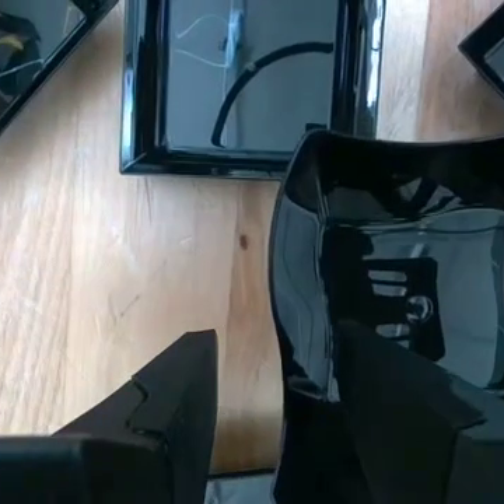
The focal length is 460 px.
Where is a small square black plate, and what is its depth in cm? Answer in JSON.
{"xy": [251, 70], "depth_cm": 11.7}
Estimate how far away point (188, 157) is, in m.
0.120
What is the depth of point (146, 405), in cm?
6.6
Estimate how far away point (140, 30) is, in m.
0.115
